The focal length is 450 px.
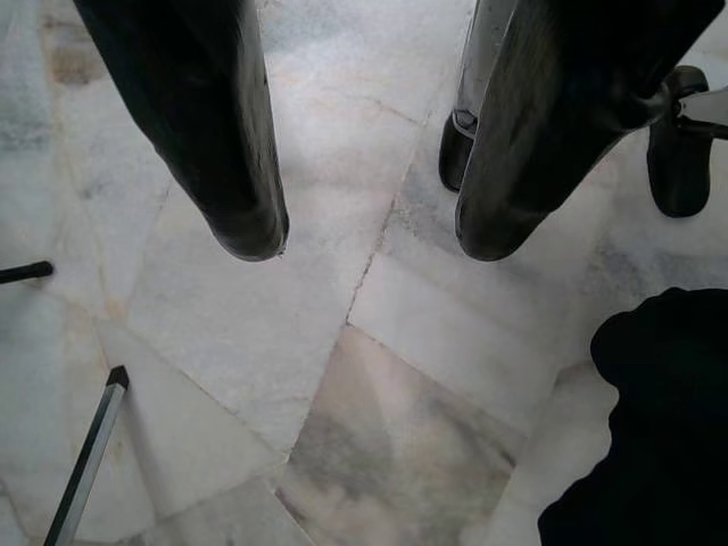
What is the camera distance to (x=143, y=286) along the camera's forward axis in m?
0.68

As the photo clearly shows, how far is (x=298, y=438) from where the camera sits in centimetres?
66.2

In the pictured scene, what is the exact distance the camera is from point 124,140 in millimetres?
670

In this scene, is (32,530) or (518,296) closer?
(518,296)

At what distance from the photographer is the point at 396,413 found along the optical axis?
2.120ft

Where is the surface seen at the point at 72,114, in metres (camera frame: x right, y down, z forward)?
(-0.443, -0.248, 0.677)

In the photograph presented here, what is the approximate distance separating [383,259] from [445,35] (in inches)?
12.06

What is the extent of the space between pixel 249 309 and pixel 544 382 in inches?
16.84

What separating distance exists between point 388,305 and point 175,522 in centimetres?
47.2

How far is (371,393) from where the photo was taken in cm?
64.8

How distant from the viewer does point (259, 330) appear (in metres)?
0.66

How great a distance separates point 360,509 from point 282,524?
121 mm

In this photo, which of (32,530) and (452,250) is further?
(32,530)

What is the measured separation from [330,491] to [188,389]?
10.24 inches

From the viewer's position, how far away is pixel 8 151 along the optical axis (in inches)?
27.14

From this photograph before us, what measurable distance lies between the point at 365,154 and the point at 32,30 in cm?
54.3

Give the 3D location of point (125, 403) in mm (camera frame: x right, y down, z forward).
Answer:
(-368, 190, 688)

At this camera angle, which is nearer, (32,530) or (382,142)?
(382,142)

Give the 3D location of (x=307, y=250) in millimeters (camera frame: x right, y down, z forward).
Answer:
(-83, -40, 645)

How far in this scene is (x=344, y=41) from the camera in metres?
0.61

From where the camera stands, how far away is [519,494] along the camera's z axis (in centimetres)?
63.6
